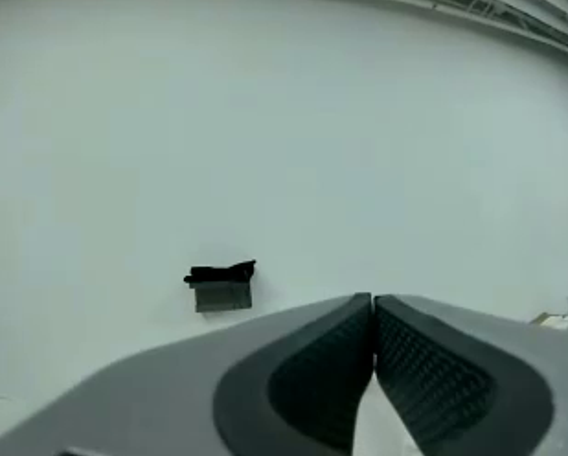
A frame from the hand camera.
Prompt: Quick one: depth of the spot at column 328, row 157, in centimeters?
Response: 105.6 centimeters.

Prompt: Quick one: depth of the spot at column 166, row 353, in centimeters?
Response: 8.1 centimeters.

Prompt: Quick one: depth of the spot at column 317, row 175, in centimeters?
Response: 104.1 centimeters.

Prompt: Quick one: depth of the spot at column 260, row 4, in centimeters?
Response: 116.5 centimeters.

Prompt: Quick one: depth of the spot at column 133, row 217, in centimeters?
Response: 96.5 centimeters.

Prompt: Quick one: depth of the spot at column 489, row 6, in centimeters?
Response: 122.2 centimeters.

